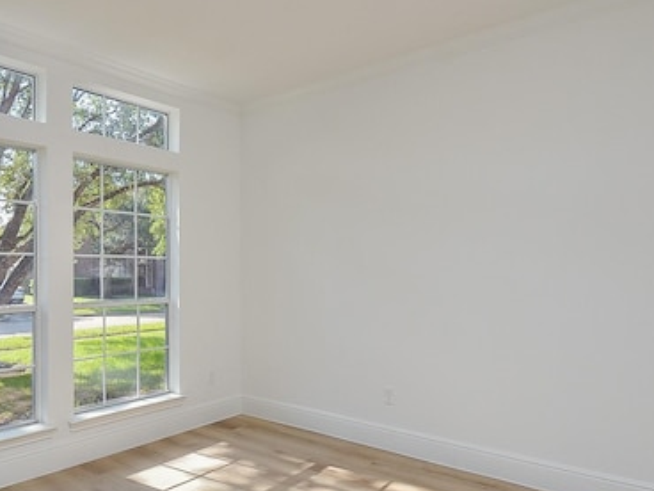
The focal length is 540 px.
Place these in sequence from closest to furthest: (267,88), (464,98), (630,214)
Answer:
(630,214), (464,98), (267,88)

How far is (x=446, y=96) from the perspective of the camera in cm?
382

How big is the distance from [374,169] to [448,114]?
2.15 ft

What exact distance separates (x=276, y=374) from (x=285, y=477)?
4.30 ft

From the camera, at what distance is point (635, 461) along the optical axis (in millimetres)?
3038

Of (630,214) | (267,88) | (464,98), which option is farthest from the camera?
(267,88)

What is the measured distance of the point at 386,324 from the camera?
401cm

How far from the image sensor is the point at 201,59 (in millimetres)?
3856

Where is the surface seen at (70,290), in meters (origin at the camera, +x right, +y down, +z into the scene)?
(-1.75, 0.31, 3.56)

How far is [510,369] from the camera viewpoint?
346 centimetres

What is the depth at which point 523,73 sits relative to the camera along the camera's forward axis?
3519mm

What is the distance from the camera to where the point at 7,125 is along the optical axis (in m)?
3.27

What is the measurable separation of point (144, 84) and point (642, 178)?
334cm

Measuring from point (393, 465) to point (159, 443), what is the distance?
1778 mm

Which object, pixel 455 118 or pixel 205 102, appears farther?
pixel 205 102

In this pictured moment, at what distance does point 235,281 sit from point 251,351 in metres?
0.65

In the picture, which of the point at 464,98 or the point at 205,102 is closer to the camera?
the point at 464,98

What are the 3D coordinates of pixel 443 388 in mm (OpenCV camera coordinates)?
(786, 982, 3722)

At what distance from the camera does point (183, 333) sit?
4.36 metres

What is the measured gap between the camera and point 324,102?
4.43 metres

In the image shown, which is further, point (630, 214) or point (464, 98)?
point (464, 98)

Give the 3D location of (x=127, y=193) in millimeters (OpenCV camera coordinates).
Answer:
(-1535, -398, 4085)

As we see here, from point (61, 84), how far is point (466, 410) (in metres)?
3.46
